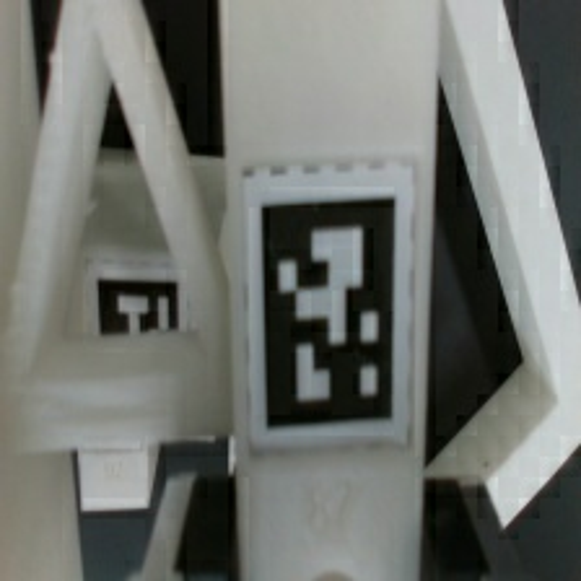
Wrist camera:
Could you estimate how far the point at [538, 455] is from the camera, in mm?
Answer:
199 millimetres.
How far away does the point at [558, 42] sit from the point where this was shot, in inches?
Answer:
8.0 inches.
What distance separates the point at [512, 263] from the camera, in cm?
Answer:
19.0 centimetres.
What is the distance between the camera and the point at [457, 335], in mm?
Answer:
215 millimetres.
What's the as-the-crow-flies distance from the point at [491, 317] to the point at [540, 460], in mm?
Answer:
44 millimetres.
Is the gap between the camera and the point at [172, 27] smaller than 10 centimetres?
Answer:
No.
